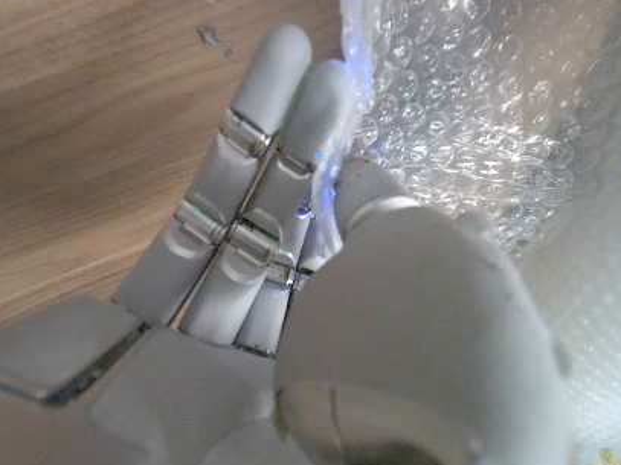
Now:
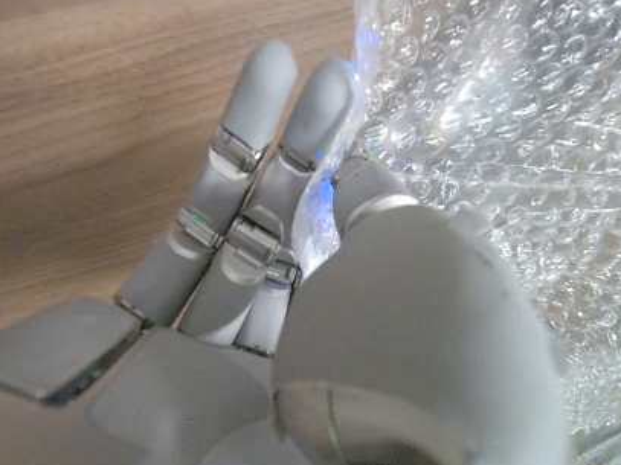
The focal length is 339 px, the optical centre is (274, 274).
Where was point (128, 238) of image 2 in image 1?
[96, 200]
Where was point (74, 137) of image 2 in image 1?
[26, 108]
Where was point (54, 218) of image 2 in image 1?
[19, 188]
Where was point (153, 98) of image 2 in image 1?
[102, 61]
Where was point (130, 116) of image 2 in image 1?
[81, 82]
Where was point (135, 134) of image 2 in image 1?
[88, 100]
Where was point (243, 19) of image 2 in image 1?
out of view
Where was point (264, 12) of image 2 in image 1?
out of view
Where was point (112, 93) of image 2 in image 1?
[59, 60]
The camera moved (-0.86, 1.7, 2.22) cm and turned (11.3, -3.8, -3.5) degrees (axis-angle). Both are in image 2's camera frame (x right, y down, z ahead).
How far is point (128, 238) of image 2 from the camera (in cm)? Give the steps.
Same point in image 1: (96, 200)
Lens distortion: small, but non-square pixels can throw off triangulation
Depth by eye ~ 24.1 cm
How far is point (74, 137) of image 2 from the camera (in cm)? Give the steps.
Same point in image 1: (26, 108)
Lens distortion: small, but non-square pixels can throw off triangulation
Depth by eye ~ 19.4 cm
